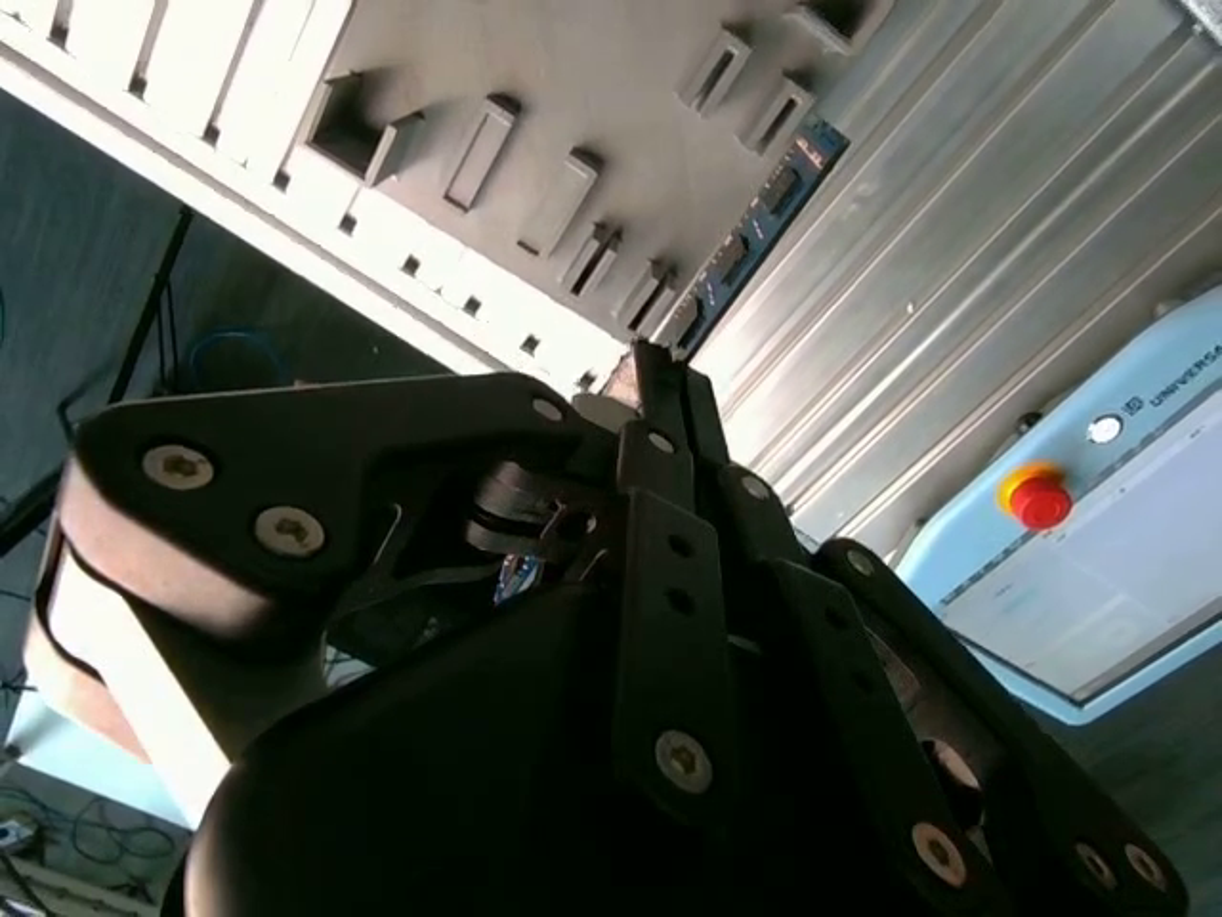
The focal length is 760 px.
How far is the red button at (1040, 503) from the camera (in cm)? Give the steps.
Actual span ≈ 2.7 cm
Edge pixels: (1020, 520), (1062, 486)
Span in pixels = sqrt((1062 - 1020)^2 + (520 - 486)^2) = 54 px
Distance = focal length * actual span / span in pixels = 760 * 2.7 / 54 = 38.0 cm
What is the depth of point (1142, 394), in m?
0.39
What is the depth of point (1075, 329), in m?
0.42
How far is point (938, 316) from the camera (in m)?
0.42
